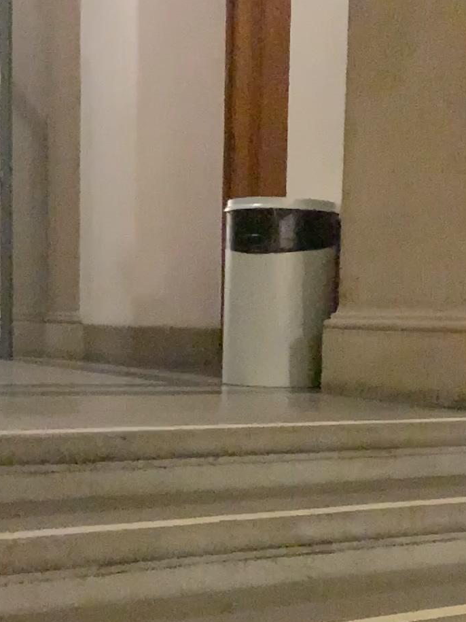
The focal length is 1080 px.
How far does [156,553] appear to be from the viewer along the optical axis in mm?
2143

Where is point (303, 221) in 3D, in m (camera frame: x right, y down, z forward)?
(0.27, -0.34, 4.21)

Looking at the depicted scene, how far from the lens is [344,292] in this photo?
384cm

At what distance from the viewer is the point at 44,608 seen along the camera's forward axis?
1866 mm

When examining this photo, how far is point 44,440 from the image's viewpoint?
2.37 metres

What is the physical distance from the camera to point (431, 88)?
11.2 ft

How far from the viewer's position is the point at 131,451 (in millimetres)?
2449

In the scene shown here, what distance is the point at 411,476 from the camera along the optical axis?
2.66m

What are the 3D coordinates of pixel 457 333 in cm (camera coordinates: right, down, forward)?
(68, 7, 330)

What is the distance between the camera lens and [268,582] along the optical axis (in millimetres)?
2134

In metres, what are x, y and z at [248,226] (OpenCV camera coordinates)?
(0.06, -0.33, 4.36)

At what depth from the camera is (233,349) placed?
4.38 metres
